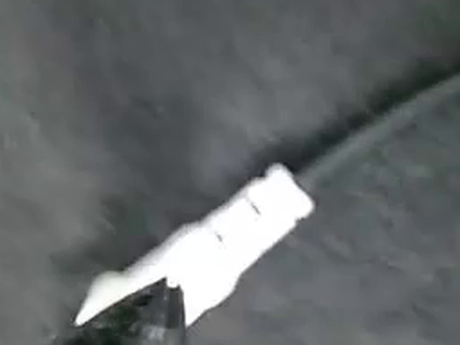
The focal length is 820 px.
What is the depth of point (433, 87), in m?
0.118
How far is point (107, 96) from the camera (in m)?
0.122
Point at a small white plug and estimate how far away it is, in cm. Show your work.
Position in the image: (210, 246)
Edge pixels: (174, 231), (220, 302)
Size in the image = sqrt((220 - 174)^2 + (302 - 231)^2) = 85 px
True size: about 1.5 cm
Distance = focal length * true size / size in the image = 820 * 1.5 / 85 = 14.5 cm
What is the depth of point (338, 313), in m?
0.139
